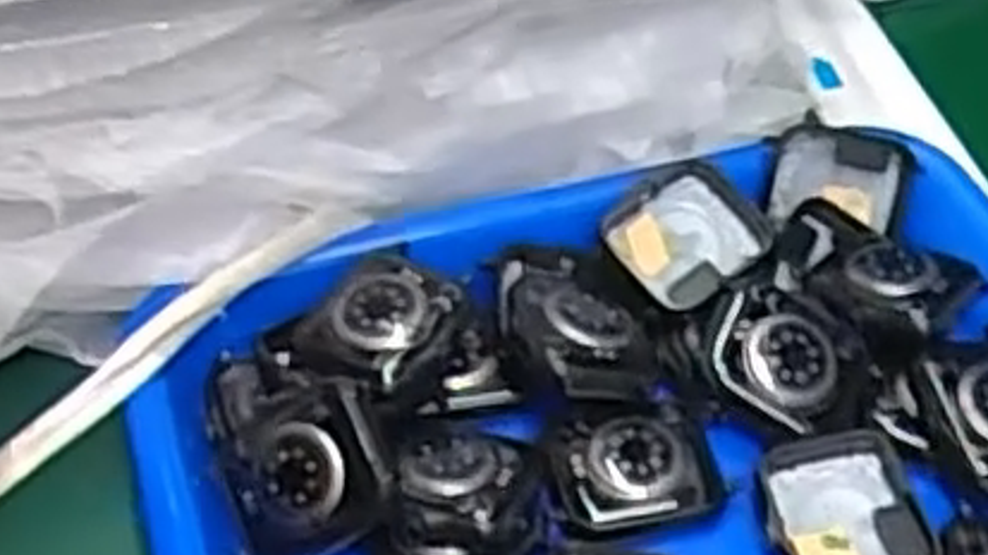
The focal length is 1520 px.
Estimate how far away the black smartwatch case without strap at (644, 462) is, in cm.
38.6
